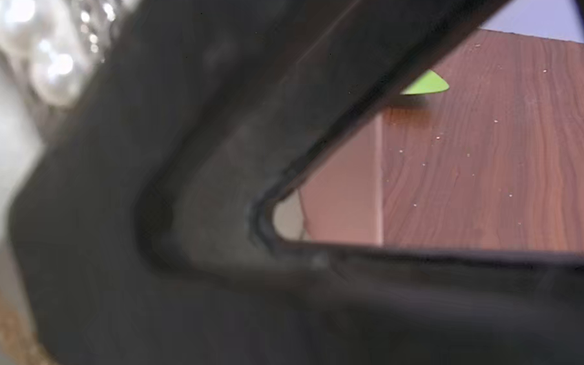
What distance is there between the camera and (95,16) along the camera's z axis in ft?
0.218

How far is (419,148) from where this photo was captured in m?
0.361

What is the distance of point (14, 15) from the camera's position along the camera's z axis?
5.6cm

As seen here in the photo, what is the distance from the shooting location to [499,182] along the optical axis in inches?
13.43

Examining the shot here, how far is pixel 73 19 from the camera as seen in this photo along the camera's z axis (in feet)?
0.209

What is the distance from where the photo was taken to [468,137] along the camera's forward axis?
14.84 inches

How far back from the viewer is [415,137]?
0.370m

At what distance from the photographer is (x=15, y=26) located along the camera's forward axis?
5.6 centimetres
